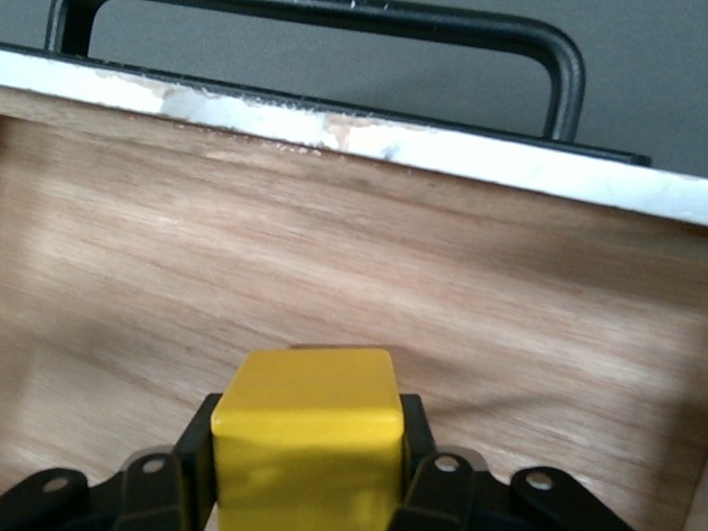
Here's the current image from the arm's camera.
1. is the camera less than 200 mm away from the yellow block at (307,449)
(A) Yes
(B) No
A
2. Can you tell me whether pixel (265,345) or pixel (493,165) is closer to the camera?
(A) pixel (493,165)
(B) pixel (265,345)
A
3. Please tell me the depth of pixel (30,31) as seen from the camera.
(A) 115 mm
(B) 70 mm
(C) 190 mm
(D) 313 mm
D
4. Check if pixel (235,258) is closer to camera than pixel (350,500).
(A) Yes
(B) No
B
